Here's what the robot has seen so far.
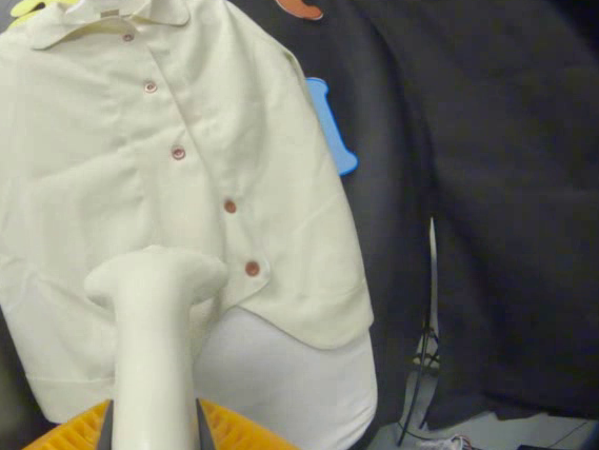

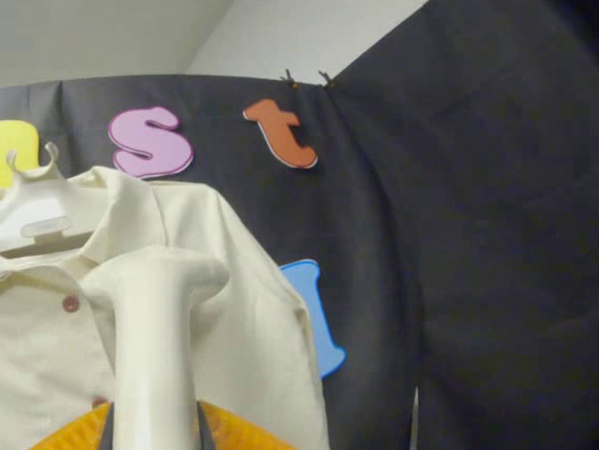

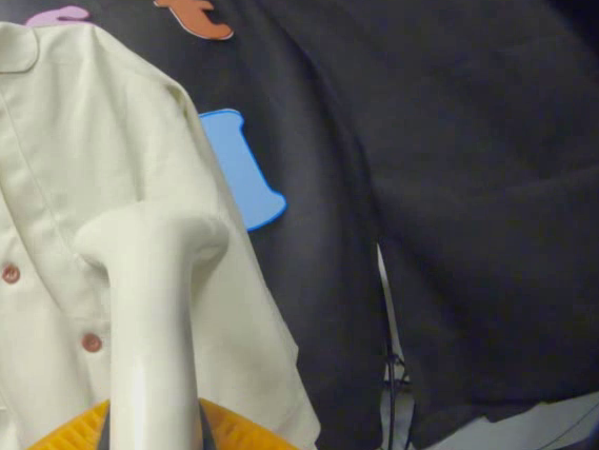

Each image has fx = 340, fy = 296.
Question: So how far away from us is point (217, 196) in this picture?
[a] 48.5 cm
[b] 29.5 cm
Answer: [b] 29.5 cm

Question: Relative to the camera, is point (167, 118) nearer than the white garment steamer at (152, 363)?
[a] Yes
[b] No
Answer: [b] No

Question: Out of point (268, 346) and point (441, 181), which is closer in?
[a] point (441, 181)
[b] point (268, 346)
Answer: [b] point (268, 346)

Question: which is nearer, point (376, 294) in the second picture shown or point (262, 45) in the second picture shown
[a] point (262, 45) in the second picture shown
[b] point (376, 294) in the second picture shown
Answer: [b] point (376, 294) in the second picture shown

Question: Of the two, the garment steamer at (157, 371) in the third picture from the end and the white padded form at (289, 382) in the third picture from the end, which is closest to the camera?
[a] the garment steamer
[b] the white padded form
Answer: [a] the garment steamer

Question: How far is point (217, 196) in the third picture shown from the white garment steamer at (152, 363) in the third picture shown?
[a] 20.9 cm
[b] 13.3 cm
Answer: [a] 20.9 cm

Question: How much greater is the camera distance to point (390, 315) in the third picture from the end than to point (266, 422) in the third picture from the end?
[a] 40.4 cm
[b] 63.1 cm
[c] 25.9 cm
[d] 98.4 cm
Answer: [b] 63.1 cm

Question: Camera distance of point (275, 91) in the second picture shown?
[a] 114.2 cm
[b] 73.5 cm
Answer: [a] 114.2 cm

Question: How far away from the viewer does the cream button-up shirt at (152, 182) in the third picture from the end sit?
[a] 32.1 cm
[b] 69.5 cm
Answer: [a] 32.1 cm

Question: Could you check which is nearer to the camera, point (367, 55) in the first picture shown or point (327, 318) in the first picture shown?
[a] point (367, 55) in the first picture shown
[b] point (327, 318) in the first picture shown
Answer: [b] point (327, 318) in the first picture shown

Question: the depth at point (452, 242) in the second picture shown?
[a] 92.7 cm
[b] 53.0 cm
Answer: [a] 92.7 cm

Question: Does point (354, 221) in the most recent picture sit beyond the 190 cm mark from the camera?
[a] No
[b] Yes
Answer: [a] No

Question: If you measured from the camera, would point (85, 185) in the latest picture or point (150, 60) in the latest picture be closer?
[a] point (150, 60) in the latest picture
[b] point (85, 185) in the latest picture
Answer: [b] point (85, 185) in the latest picture

